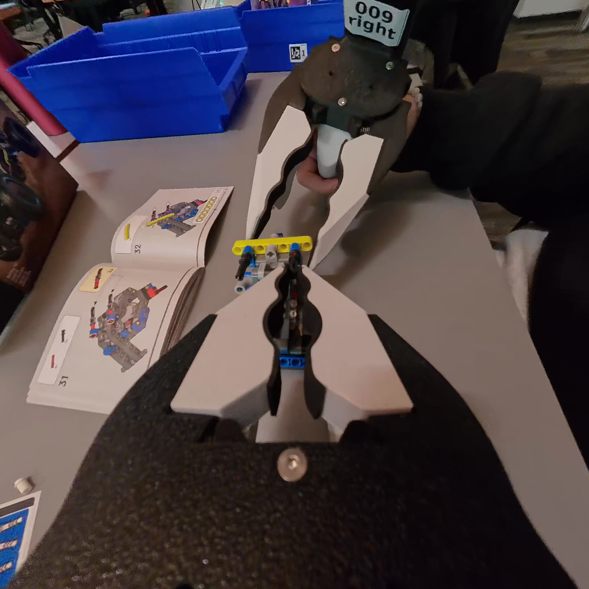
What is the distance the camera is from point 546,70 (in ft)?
6.494

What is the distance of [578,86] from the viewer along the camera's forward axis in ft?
0.693

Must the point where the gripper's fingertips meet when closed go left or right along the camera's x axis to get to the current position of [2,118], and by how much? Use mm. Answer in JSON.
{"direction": "left", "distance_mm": 307}

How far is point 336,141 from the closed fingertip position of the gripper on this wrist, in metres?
0.123

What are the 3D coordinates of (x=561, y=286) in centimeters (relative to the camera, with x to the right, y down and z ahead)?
(21.5, -0.7, 19.9)

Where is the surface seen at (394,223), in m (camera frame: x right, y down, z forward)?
(0.102, -0.072, 0.252)

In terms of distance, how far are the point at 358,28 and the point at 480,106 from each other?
0.416 feet

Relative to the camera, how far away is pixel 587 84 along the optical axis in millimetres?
211

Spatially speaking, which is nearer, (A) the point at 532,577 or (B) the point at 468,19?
(A) the point at 532,577

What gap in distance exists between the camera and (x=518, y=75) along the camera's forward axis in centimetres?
20.8

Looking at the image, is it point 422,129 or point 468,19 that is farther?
point 468,19

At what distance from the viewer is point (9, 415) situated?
7.39 inches

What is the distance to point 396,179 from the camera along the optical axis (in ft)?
0.947

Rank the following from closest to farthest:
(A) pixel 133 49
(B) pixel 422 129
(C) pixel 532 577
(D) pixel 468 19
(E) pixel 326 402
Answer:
1. (C) pixel 532 577
2. (E) pixel 326 402
3. (B) pixel 422 129
4. (A) pixel 133 49
5. (D) pixel 468 19

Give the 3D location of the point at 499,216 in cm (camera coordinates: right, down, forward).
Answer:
(101.8, -38.7, 122.9)

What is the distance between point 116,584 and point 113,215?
0.367 metres

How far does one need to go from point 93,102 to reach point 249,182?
28.5 centimetres

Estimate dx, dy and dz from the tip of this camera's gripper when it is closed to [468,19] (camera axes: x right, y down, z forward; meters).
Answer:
(0.497, -0.771, 0.552)

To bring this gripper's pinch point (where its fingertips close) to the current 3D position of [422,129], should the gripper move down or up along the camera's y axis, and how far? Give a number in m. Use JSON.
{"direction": "up", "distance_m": 0.140}

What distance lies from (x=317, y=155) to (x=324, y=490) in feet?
0.740

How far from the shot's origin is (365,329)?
91 mm

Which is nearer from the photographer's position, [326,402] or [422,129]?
[326,402]

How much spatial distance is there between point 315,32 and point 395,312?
2.129 ft

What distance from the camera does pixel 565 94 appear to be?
0.208 m

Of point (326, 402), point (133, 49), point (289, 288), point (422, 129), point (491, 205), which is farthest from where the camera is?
point (491, 205)

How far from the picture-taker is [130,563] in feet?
0.126

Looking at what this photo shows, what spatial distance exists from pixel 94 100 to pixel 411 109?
17.54 inches
